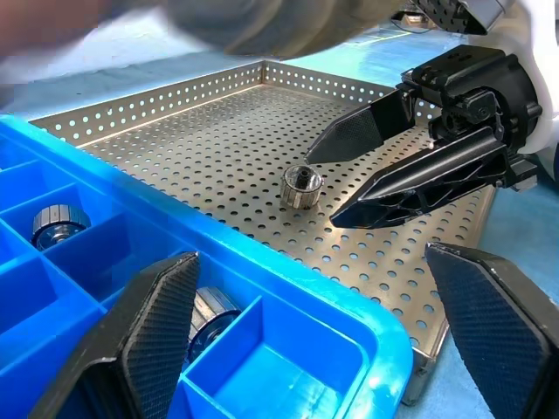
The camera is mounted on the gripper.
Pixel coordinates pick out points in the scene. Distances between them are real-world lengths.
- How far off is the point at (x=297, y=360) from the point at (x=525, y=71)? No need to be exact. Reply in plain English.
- From the point at (x=525, y=71) to the point at (x=297, y=360) it is 7 in.
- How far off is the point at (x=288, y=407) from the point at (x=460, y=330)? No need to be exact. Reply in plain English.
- From the point at (x=460, y=330) to the point at (x=288, y=407) it is 4 in.
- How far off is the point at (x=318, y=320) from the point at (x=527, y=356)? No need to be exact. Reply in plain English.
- From the point at (x=527, y=356) to the point at (x=318, y=320) it is 4 in.
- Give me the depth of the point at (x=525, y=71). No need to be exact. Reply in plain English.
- Relative to the camera, the point at (x=525, y=71) sits at a depth of 6 in.
